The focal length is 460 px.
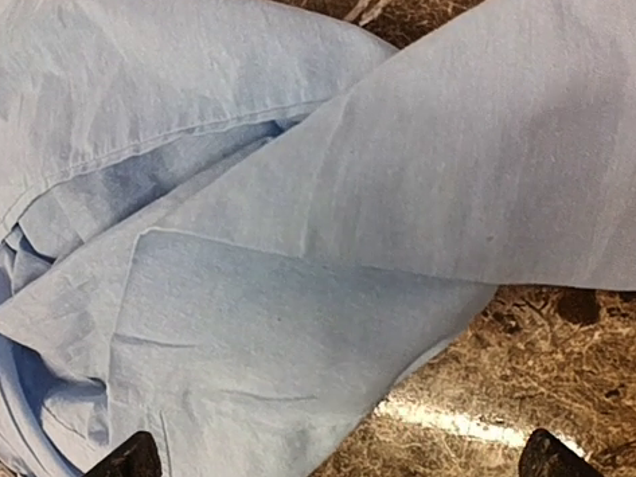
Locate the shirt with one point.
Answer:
[230,160]

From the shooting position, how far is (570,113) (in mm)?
107

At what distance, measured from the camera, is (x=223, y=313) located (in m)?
0.146

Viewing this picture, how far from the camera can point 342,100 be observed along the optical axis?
12.0 centimetres

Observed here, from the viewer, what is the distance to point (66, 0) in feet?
0.567

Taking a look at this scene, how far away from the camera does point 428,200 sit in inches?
4.33

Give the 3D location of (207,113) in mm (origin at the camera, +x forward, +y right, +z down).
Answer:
(165, -41, -46)

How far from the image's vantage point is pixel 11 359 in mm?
250

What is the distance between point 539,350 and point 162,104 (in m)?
0.171

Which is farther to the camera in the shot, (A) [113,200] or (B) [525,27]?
(A) [113,200]

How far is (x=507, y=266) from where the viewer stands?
11.7 centimetres

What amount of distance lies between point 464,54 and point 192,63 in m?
0.101

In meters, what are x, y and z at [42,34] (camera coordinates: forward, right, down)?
(0.180, -0.134, -0.097)

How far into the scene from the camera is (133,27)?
0.545 ft

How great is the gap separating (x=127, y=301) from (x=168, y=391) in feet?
0.123

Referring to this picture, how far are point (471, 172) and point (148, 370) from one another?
13.2 cm

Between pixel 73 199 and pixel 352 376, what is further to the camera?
pixel 73 199

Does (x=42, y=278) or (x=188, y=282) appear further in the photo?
(x=42, y=278)
